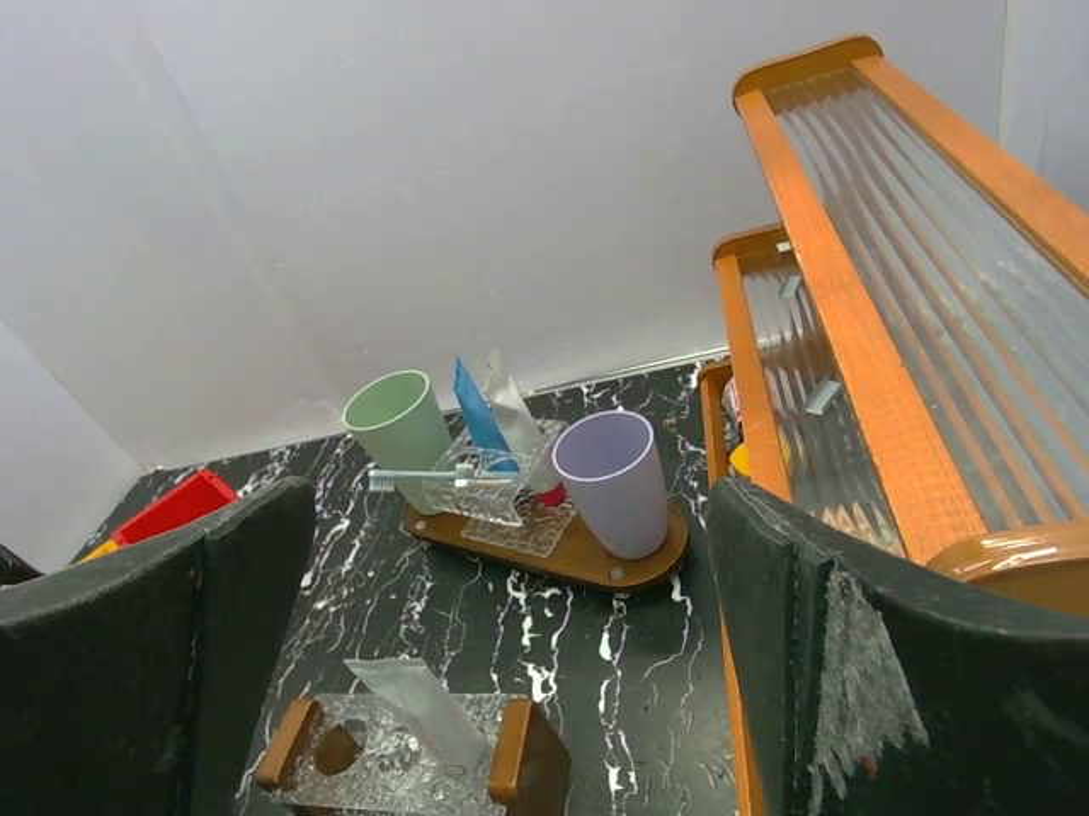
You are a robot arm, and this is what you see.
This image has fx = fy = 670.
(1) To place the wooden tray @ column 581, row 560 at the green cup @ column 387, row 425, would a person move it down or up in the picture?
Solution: up
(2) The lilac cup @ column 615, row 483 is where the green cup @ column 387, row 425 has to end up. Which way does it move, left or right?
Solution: right
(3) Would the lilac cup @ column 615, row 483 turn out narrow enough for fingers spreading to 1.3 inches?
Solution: no
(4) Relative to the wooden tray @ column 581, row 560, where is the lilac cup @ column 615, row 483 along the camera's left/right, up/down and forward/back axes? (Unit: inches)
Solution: 0.8 inches to the right; 2.9 inches up; 3.4 inches back
